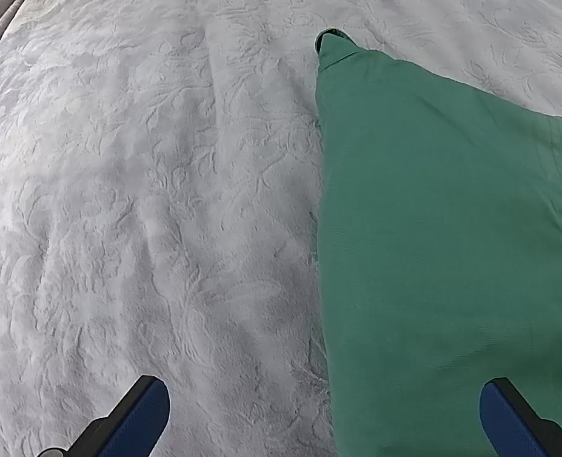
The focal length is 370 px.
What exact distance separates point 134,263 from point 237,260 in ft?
0.301

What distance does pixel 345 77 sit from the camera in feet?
0.891

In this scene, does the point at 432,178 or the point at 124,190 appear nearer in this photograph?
the point at 432,178

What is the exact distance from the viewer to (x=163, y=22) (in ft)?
1.326

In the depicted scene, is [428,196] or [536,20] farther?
[536,20]

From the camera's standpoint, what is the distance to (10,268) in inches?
12.42

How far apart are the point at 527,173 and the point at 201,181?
0.851ft

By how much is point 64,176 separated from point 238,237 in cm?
21.4

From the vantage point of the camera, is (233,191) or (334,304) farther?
(233,191)

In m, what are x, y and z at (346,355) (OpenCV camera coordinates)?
(0.036, 0.071, 0.200)

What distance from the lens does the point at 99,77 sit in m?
0.388

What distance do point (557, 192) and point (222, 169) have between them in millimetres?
268

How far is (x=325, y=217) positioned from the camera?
0.773 feet

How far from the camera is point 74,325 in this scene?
0.933ft

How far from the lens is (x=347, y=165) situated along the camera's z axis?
24.5cm

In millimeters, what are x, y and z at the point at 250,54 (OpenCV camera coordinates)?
(-35, -182, 361)

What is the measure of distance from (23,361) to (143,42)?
0.375 m

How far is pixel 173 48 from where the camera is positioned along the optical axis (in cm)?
38.3

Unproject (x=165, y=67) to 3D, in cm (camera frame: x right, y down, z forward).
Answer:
(-13.0, -17.8, 37.2)

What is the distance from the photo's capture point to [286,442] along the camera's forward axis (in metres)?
0.219

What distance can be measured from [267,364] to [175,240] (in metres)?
0.124
